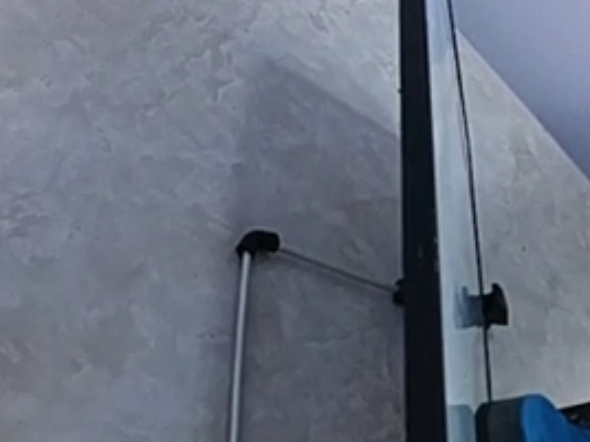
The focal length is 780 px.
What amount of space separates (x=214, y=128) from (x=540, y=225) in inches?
10.92

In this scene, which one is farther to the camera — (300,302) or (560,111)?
(560,111)

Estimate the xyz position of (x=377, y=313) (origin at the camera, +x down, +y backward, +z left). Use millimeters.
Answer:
(53, -441, -47)

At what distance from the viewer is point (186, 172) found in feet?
1.403

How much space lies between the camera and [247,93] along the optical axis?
0.493 meters

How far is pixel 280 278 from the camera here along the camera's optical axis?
0.419 m

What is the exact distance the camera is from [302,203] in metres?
0.462

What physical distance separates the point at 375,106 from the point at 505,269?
0.492 ft

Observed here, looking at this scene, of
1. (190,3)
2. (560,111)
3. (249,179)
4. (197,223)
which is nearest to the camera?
(197,223)

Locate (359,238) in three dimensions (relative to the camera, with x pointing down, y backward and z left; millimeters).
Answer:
(11, -471, -39)

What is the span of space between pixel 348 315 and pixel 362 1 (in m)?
0.318

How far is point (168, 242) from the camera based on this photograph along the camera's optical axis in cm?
39.5

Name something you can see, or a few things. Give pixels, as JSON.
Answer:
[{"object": "whiteboard", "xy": [412, 216]}, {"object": "wire stand", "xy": [241, 370]}]

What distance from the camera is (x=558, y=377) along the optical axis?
19.47 inches

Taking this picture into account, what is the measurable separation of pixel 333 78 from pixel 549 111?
29.8 cm

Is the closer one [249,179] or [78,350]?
[78,350]

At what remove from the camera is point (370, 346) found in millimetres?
424

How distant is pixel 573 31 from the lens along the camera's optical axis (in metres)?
0.705
